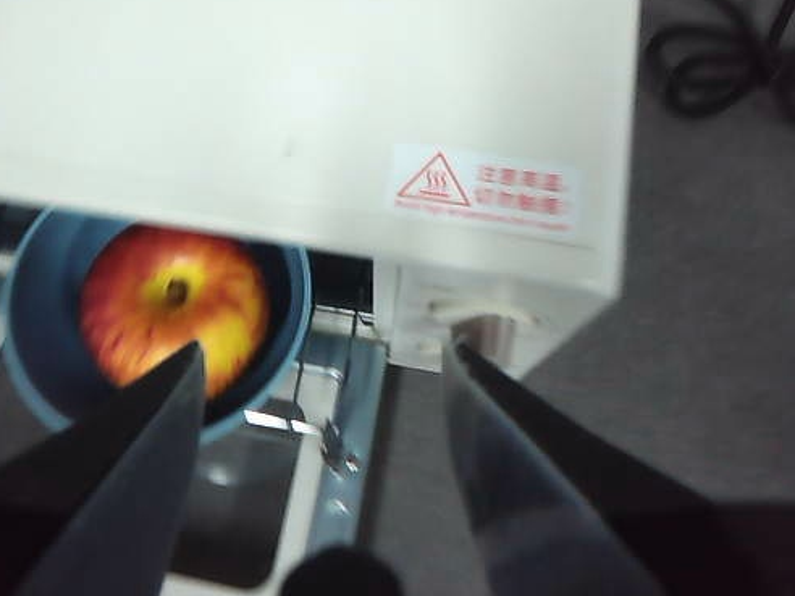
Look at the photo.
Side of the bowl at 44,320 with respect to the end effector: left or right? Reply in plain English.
Aligning the TCP with the bowl at 44,320 requires a shift to the left.
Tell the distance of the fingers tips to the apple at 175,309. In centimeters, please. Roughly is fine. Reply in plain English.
The apple at 175,309 sits 15 cm from the gripper's fingertips.
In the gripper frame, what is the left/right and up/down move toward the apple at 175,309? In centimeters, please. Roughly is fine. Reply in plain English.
To center the apple at 175,309 on the tool axis, the gripper moves 6 cm to the left and 6 cm down.
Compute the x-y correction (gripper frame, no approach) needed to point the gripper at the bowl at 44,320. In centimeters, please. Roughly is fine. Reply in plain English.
The sideways and vertical offset from the gripper's axis to the bowl at 44,320 is 11 cm to the left and 7 cm down.
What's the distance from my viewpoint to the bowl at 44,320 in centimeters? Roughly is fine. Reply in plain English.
In camera coordinates, the bowl at 44,320 has a depth of 29 cm.
